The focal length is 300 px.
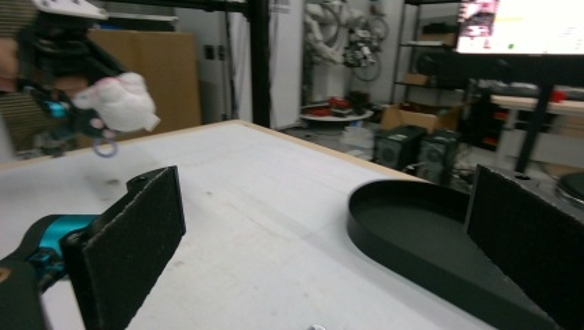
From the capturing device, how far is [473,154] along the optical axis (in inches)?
98.05

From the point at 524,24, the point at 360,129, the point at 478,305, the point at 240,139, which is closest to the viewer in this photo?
the point at 478,305

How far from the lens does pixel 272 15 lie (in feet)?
5.05

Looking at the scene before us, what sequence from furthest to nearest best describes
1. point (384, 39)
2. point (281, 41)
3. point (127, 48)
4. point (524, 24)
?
1. point (384, 39)
2. point (281, 41)
3. point (127, 48)
4. point (524, 24)

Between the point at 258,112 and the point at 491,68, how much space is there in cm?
136.5

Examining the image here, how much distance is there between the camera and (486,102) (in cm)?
240.4

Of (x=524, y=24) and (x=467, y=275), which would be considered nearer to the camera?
(x=467, y=275)

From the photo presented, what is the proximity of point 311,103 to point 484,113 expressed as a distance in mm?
1573

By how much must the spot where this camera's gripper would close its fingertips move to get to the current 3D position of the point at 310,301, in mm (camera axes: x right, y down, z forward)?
(7, 109, 139)

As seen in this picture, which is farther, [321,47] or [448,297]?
[321,47]

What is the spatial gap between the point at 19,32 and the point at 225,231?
1.024 ft

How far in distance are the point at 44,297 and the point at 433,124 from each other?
2520 mm

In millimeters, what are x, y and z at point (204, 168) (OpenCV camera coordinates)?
(-149, 7, 508)

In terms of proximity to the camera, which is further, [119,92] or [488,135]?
[488,135]

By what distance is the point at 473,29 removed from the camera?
145.9 centimetres

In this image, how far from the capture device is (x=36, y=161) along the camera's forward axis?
524mm

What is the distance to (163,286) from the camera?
26.3 centimetres

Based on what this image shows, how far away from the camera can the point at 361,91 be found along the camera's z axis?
3619 mm

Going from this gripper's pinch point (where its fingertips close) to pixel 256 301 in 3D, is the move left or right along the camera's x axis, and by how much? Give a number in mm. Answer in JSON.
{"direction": "left", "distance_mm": 38}

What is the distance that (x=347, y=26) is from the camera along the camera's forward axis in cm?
303.1

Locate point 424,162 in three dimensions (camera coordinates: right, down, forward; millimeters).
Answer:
(768, -8, 1730)

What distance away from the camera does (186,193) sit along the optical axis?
1.393ft

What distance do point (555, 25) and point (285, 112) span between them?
1845 millimetres

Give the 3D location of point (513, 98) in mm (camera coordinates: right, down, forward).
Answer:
(905, -271, 1217)

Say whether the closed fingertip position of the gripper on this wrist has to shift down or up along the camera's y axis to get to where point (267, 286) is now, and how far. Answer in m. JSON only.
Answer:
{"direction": "down", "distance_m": 0.102}

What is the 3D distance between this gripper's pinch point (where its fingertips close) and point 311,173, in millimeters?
378

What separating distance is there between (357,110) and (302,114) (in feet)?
2.02
